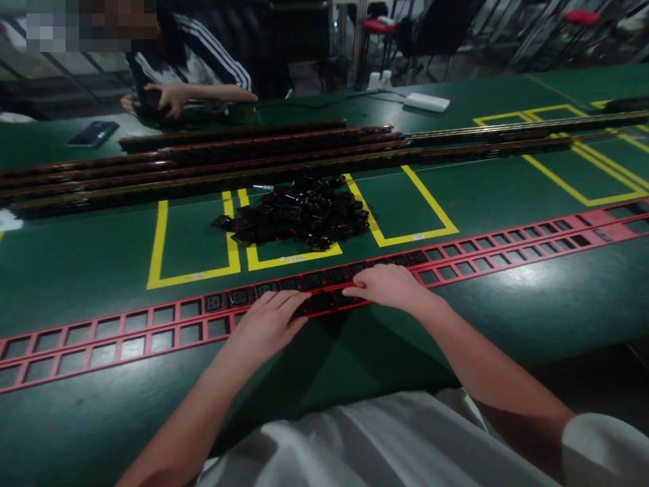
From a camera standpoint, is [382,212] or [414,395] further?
[382,212]

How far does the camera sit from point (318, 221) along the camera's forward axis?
0.467 meters

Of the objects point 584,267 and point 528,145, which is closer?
point 584,267

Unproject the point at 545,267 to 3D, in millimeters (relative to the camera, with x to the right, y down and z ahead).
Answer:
(453, 65, 412)

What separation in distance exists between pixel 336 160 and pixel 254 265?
0.414 m

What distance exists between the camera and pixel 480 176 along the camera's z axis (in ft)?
1.849

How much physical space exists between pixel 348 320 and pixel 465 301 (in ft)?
0.736

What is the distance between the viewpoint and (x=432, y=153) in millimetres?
583

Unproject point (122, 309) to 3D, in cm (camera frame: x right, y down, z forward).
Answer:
(-37.0, 16.3, 41.7)

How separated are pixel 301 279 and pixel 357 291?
4.22 inches

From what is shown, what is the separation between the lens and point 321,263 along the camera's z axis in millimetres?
442

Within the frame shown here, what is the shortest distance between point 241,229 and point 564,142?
955mm

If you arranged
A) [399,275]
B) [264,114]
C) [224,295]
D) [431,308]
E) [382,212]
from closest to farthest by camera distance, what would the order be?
[431,308], [399,275], [224,295], [382,212], [264,114]

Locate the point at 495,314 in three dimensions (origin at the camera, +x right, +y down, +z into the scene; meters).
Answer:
(0.311, 0.172, 0.370)

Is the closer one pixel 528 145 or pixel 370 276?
pixel 370 276

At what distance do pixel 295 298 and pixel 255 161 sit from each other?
502mm

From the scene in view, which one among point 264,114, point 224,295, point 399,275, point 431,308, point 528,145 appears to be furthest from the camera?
point 264,114

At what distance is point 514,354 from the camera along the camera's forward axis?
0.344 metres

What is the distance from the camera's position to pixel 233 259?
461 mm

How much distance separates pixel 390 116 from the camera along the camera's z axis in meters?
0.716

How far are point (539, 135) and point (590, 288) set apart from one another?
23.99 inches

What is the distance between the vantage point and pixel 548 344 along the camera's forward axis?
0.346 m

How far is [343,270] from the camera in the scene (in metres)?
0.398
